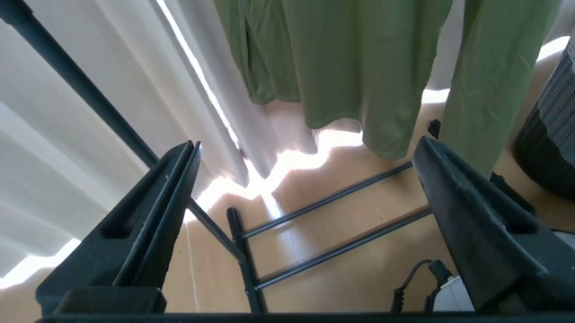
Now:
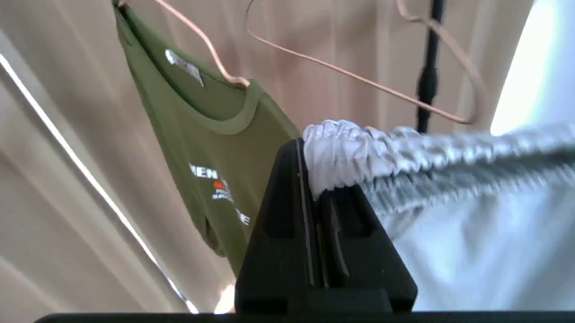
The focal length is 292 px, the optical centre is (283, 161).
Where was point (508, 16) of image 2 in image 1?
out of view
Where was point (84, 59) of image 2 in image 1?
out of view
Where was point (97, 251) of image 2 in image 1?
[148, 77]
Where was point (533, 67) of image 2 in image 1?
out of view
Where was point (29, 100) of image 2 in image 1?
out of view
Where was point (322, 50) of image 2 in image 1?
out of view
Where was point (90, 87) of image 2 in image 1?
out of view
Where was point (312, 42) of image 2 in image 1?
out of view
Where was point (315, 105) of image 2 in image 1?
out of view
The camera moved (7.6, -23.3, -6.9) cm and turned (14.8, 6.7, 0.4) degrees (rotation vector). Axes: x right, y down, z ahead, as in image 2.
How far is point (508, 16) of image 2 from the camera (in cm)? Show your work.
Match in image 1: out of view, so can't triangulate
Depth ≈ 77.3 cm
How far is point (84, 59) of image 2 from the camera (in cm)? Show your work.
Match in image 1: out of view, so can't triangulate
Depth ≈ 46.5 cm
